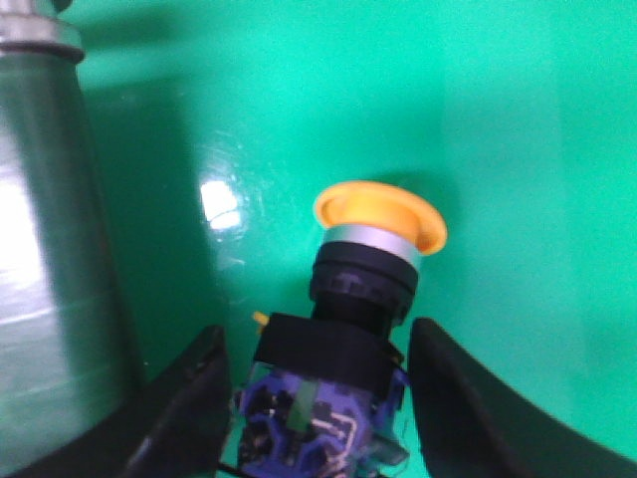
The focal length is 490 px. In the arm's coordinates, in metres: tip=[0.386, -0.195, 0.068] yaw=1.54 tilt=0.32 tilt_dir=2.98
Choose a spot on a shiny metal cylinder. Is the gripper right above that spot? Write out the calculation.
Shiny metal cylinder: at (50, 250)
Going straight down, the gripper lands at: (327, 362)
Offset right in the picture ≈ -0.057 m
Offset up in the picture ≈ 0.029 m
Picture right, in the arm's axes = (cos(yaw), sin(yaw)) = (cos(1.54), sin(1.54)) = (0.031, 1.000)
Picture up, in the arm's axes = (-sin(yaw), cos(yaw)) = (-1.000, 0.031)
Move = offset right × picture right + offset up × picture up = -0.057 × (0.031, 1.000) + 0.029 × (-1.000, 0.031) = (-0.031, -0.056) m
Target = tip + move = (0.386, -0.195) + (-0.031, -0.056) = (0.355, -0.251) m
Length of the move = √((-0.031)² + (-0.056)²) = 0.064 m
Lined up (within 0.02 m)? 0.064 ≥ 0.02, so no
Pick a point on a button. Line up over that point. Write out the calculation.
Button: at (363, 289)
Going straight down, the gripper lands at: (327, 362)
Offset right in the picture ≈ 0.008 m
Offset up in the picture ≈ 0.017 m
Picture right, in the arm's axes = (cos(yaw), sin(yaw)) = (cos(1.54), sin(1.54)) = (0.031, 1.000)
Picture up, in the arm's axes = (-sin(yaw), cos(yaw)) = (-1.000, 0.031)
Move = offset right × picture right + offset up × picture up = 0.008 × (0.031, 1.000) + 0.017 × (-1.000, 0.031) = (-0.017, 0.009) m
Target = tip + move = (0.386, -0.195) + (-0.017, 0.009) = (0.369, -0.186) m
Length of the move = √((-0.017)² + 0.009²) = 0.019 m
Lined up already (within 0.02 m)? 0.019 < 0.02, so yes
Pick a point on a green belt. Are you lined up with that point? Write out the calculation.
Green belt: at (498, 119)
Going straight down, the gripper lands at: (327, 362)
Offset right in the picture ≈ 0.064 m
Offset up in the picture ≈ 0.066 m
Picture right, in the arm's axes = (cos(yaw), sin(yaw)) = (cos(1.54), sin(1.54)) = (0.031, 1.000)
Picture up, in the arm's axes = (-sin(yaw), cos(yaw)) = (-1.000, 0.031)
Move = offset right × picture right + offset up × picture up = 0.064 × (0.031, 1.000) + 0.066 × (-1.000, 0.031) = (-0.064, 0.066) m
Target = tip + move = (0.386, -0.195) + (-0.064, 0.066) = (0.322, -0.129) m
Length of the move = √((-0.064)² + 0.066²) = 0.092 m
Lined up (within 0.02 m)? 0.092 ≥ 0.02, so no
